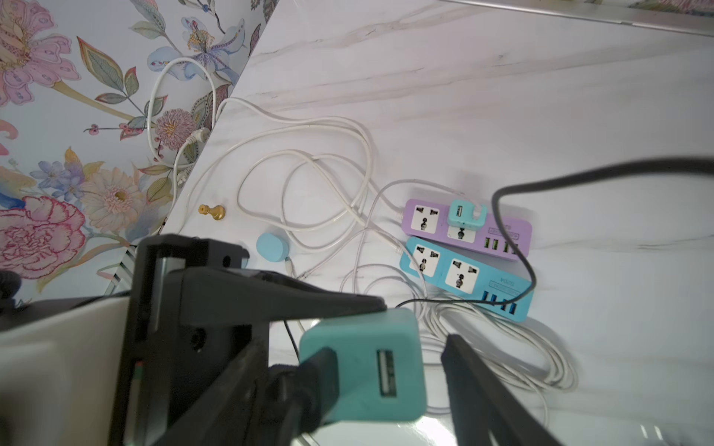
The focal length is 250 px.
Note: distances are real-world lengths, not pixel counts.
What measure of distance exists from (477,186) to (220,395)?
38.3cm

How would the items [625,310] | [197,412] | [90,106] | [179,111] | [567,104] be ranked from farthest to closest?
[179,111] > [90,106] > [567,104] > [625,310] > [197,412]

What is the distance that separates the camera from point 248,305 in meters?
0.099

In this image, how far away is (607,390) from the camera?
0.927ft

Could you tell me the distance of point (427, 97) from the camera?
41.7cm

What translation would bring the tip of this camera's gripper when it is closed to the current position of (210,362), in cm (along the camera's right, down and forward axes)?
(-6.0, 0.9, 1.2)

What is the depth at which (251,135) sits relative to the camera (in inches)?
20.91

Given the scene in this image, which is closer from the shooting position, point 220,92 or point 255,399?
point 255,399

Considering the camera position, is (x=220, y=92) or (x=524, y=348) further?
(x=220, y=92)

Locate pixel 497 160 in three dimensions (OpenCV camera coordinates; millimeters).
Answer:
(217, -74, 364)

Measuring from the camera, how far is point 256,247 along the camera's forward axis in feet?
1.474

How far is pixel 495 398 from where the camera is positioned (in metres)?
0.067

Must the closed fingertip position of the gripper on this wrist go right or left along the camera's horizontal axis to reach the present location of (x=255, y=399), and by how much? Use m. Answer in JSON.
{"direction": "left", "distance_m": 0.033}

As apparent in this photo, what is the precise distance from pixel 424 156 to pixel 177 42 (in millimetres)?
542

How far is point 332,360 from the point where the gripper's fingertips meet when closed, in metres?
0.007

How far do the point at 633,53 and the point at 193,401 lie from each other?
1.875 ft

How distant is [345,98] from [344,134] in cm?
6.9

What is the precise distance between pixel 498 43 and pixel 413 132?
18.3 centimetres

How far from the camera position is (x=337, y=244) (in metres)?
0.420

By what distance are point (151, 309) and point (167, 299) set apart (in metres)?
0.014

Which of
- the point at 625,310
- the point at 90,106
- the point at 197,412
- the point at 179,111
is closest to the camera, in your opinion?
the point at 197,412

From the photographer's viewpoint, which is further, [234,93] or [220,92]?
[220,92]

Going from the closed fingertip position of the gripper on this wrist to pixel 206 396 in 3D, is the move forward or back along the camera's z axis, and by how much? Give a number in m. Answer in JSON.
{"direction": "back", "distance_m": 0.028}

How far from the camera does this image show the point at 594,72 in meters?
0.345

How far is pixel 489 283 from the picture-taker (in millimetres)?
314

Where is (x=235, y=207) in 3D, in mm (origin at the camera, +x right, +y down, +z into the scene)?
(-229, -13, 507)

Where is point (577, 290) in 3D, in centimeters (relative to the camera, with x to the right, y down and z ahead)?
(28.2, 8.8, 30.7)
